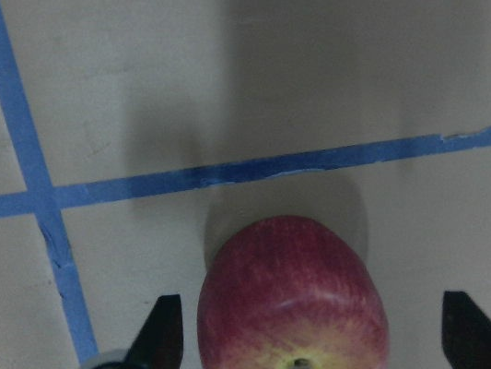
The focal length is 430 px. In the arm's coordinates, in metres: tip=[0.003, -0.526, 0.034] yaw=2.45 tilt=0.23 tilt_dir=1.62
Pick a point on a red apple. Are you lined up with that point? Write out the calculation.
Red apple: at (290, 299)
Where the gripper would land: (309, 302)
Error right in the picture ≈ -0.010 m
Error up in the picture ≈ 0.012 m
Picture right, in the arm's axes = (cos(yaw), sin(yaw)) = (cos(2.45), sin(2.45)) = (-0.770, 0.638)
Picture up, in the arm's axes = (-sin(yaw), cos(yaw)) = (-0.638, -0.770)
Move = error right × picture right + error up × picture up = -0.010 × (-0.770, 0.638) + 0.012 × (-0.638, -0.770) = (0.000, -0.016) m
Target = tip + move = (0.003, -0.526) + (0.000, -0.016) = (0.003, -0.542) m
Length of the move = √(0.000² + (-0.016)²) = 0.016 m
Lined up (within 0.02 m)? 0.016 < 0.02, so yes
